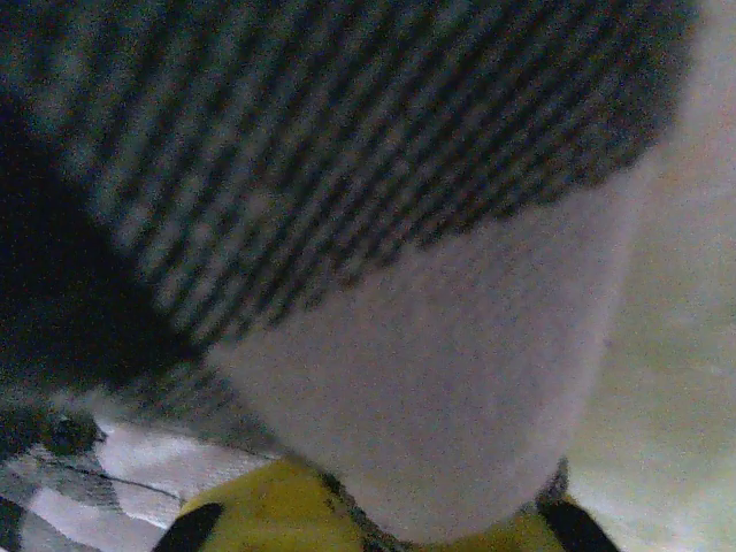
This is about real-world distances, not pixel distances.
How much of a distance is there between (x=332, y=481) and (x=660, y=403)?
0.199ft

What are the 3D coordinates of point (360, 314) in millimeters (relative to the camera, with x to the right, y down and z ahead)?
(-1, 5, 61)

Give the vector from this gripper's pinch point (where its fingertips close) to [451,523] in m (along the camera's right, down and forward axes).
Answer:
(0.009, -0.004, -0.035)

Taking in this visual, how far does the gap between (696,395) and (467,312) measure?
4.9cm

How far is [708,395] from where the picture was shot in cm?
7.7

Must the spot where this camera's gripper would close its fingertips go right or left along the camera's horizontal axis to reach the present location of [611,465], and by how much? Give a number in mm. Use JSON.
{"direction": "right", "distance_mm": 46}

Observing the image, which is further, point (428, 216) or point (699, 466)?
point (699, 466)

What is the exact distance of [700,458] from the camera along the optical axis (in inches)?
3.22

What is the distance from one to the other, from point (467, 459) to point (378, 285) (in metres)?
0.031

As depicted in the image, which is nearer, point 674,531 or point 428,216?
point 428,216

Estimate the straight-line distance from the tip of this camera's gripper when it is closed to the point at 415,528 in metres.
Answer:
0.037

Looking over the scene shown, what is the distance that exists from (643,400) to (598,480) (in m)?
0.021

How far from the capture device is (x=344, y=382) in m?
0.064

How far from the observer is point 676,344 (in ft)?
0.251

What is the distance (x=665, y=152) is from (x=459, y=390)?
48 mm

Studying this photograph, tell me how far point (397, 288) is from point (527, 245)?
20 millimetres

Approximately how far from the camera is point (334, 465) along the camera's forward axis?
0.069 meters

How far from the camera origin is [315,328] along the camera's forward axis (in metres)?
0.062

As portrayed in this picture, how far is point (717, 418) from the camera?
7.8 cm

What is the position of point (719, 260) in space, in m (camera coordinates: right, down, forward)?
(0.055, -0.003, 0.070)

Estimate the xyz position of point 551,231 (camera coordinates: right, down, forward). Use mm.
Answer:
(26, -7, 65)

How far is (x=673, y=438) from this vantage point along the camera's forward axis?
8.2 centimetres

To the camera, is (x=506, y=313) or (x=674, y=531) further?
(x=674, y=531)

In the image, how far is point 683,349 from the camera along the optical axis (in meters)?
0.076
